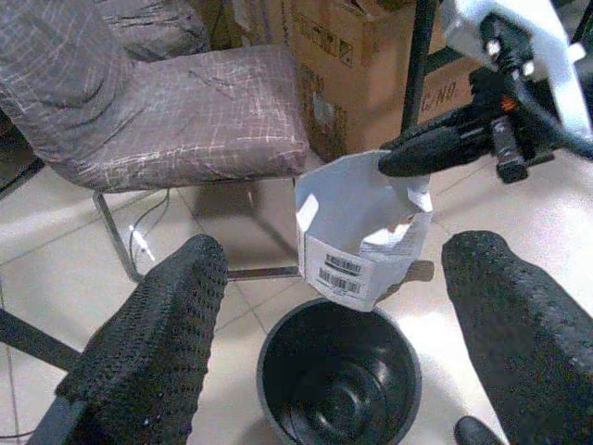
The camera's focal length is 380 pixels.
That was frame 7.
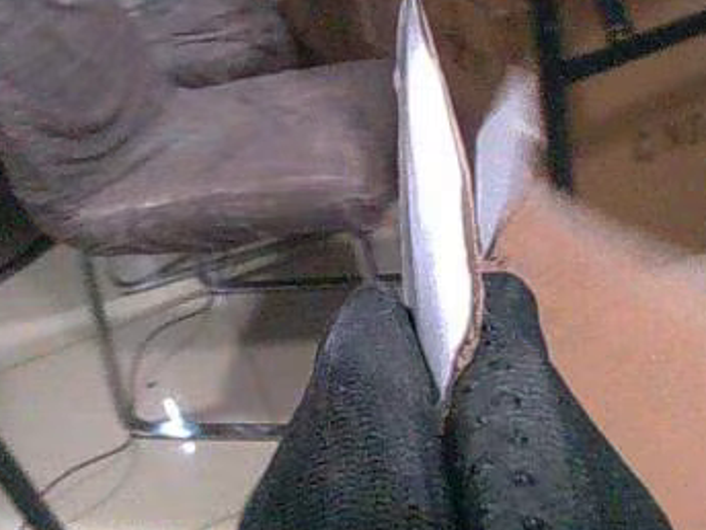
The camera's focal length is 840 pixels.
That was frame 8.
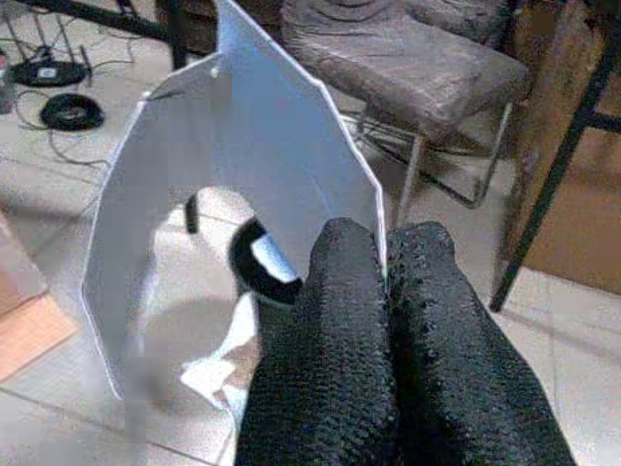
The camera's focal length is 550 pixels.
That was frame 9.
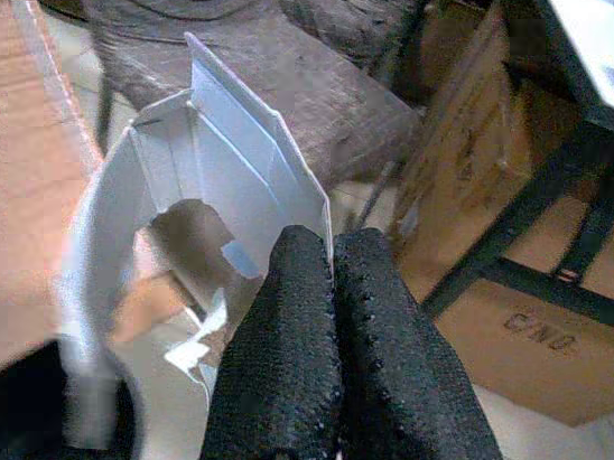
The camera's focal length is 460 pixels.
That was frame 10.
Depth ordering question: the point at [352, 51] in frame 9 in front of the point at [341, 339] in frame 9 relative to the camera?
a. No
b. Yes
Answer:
a.
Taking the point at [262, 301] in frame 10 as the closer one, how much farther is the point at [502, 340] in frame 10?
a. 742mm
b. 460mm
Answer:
a.
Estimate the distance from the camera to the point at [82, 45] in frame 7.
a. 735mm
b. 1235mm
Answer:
a.
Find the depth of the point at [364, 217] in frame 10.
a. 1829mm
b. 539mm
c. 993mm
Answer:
c.
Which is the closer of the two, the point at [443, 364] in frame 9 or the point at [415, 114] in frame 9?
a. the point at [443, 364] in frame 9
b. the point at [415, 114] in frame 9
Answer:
a.
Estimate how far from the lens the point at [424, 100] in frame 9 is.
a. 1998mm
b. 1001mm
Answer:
b.
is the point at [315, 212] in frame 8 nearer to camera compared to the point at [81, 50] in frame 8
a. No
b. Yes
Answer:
b.
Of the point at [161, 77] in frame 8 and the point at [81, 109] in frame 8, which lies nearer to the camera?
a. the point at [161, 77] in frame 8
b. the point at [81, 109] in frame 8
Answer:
b.
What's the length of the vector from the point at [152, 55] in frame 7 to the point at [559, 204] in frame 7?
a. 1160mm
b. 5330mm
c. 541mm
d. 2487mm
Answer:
a.
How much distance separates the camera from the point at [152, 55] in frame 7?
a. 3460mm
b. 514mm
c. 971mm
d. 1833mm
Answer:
c.
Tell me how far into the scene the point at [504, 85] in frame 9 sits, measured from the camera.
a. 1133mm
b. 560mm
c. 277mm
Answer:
a.
